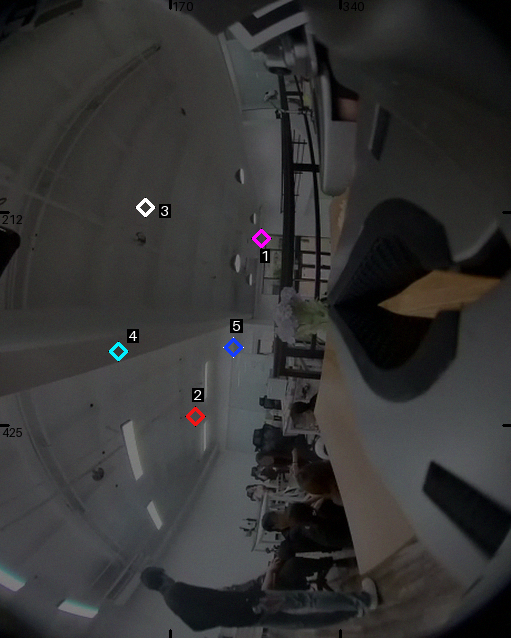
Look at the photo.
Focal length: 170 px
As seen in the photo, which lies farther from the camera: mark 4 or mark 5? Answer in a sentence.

Given mark 4 and mark 5, the farther one from the lens is mark 5.

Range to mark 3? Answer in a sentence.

The distance from the camera to mark 3 comes out to 2.45 m.

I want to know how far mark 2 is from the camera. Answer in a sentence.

Judging by eye, mark 2 is 5.51 m from the camera.

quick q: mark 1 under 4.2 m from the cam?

No

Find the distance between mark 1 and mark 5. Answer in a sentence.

The vector from mark 1 to mark 5 has a length of 4.32 m.

